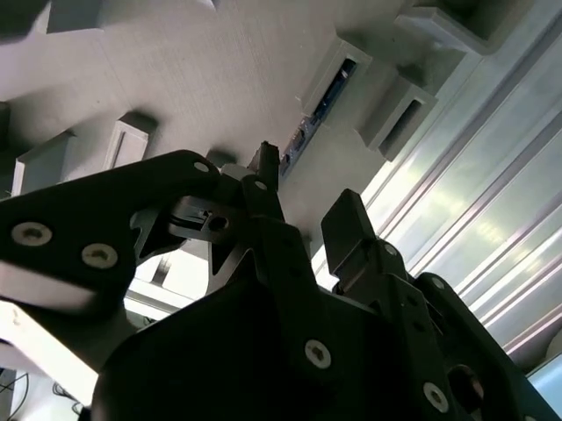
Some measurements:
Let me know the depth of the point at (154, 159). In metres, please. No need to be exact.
The camera is 0.10 m from the point at (154, 159).
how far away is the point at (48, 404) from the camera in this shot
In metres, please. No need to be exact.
About 1.60 m.
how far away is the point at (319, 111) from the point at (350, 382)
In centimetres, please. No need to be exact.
approx 12 cm
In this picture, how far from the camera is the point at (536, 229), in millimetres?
It's roughly 223 mm from the lens.
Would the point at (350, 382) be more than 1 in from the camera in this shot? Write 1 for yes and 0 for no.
1
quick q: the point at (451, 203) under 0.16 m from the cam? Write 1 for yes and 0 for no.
0
